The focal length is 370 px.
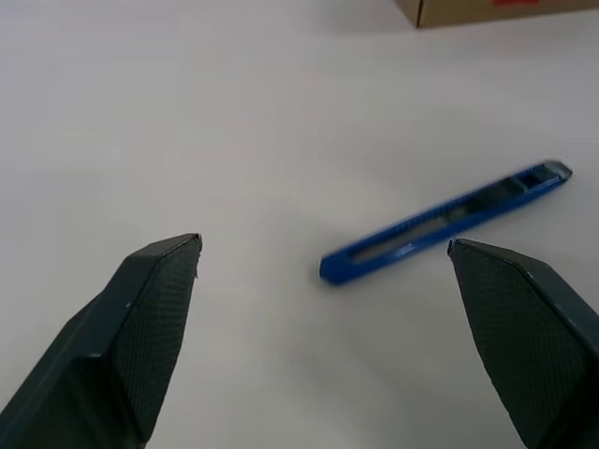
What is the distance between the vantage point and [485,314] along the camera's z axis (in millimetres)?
85

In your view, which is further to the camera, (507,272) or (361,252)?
(361,252)

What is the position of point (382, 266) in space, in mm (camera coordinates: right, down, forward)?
(35, 17, 158)

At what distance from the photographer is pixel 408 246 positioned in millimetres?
160

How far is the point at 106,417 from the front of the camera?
0.195 feet

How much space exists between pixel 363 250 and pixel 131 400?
4.63 inches

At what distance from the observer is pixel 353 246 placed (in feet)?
0.528

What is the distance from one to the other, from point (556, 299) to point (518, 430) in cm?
2.8

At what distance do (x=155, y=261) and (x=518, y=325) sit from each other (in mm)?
73

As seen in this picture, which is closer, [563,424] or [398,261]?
[563,424]

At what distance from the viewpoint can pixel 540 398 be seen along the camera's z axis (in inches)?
2.58

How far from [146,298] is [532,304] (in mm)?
71

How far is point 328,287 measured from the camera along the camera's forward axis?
0.523 feet

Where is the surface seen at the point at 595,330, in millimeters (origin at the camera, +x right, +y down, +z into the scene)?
(48, 17, 59)

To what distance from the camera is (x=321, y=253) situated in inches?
6.71

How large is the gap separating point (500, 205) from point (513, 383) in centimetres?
11.9

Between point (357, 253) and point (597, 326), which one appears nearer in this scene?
point (597, 326)

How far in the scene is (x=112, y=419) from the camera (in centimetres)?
6.1

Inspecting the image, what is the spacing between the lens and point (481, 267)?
0.087 metres

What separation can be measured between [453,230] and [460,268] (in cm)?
7.5

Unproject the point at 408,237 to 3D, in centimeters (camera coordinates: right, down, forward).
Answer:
(4.9, 0.5, 16.7)
